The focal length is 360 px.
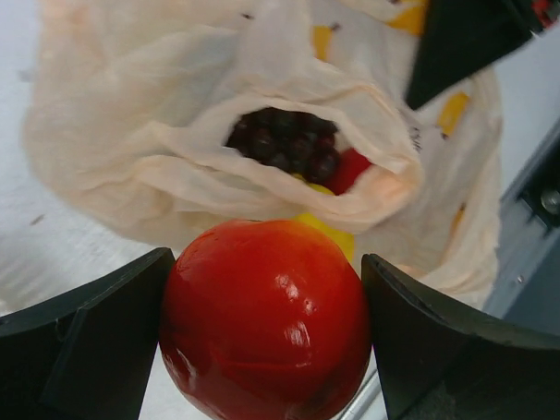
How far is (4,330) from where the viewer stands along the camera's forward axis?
67mm

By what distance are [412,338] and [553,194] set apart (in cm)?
46.6

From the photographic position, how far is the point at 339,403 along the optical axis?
11.4cm

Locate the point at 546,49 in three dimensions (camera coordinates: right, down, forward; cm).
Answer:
(34.1, -20.6, 46.7)

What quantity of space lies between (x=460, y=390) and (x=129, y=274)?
0.094 metres

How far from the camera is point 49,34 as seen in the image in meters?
0.326

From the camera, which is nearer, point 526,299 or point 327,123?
point 327,123

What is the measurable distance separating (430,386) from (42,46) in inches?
15.50

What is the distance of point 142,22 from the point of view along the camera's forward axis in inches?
9.09

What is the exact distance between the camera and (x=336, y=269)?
4.88 inches

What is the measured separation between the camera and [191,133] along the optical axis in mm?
210

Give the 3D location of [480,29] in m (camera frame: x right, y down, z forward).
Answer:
(0.122, -0.111, 0.223)

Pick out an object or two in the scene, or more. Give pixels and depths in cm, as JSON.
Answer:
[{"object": "glossy red round fruit", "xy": [266, 326], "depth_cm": 10.9}]

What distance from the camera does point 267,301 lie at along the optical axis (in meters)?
0.112

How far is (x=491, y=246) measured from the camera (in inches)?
9.76

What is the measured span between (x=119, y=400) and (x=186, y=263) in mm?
45

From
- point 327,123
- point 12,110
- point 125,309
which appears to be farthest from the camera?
point 12,110

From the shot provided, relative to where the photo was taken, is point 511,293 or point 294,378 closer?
point 294,378
